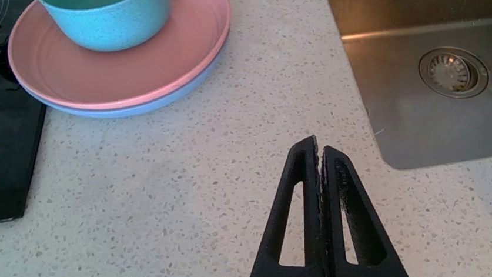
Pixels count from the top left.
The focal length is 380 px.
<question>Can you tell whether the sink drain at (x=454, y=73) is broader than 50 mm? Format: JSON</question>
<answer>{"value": true}</answer>
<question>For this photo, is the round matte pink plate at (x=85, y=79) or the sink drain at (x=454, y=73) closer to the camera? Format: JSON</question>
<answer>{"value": "round matte pink plate"}</answer>
